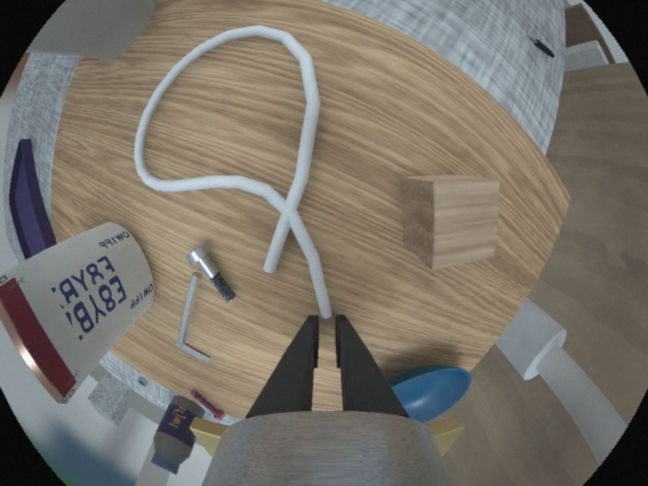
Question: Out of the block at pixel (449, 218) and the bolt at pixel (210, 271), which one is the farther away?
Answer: bolt

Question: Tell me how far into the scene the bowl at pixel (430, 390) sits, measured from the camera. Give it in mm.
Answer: 165

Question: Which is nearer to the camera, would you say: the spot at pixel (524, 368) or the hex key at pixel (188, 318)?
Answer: hex key at pixel (188, 318)

